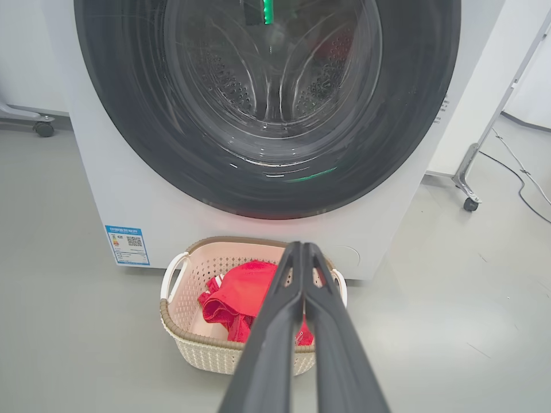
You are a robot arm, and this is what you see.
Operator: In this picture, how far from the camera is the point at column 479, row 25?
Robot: About 33.4 centimetres
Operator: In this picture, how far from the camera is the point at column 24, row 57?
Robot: About 88.7 centimetres
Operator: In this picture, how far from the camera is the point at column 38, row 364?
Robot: About 46.3 centimetres
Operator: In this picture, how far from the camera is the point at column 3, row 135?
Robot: About 105.3 centimetres
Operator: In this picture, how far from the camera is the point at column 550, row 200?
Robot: About 125.7 centimetres
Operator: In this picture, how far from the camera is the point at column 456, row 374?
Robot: About 51.5 centimetres
